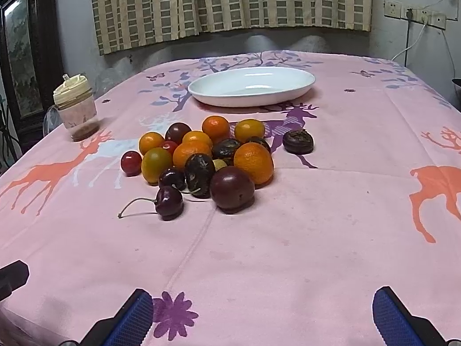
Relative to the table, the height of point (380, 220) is 0 in.
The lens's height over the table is 6 in.
